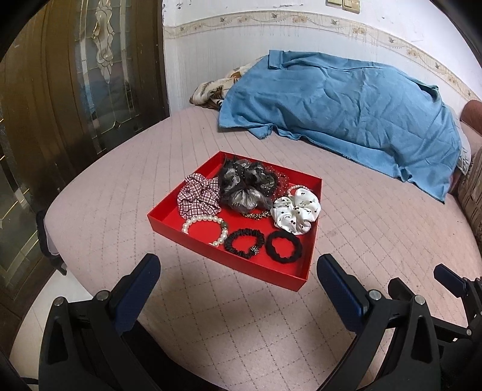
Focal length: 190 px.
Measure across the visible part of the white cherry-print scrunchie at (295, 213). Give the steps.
True span ~ 7.8 cm
Edges: (282, 229), (309, 189)
Apparent span = sqrt((309 - 282)**2 + (229 - 189)**2) = 48 px
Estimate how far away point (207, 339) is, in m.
0.167
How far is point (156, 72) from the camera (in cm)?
86.4
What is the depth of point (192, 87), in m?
1.014
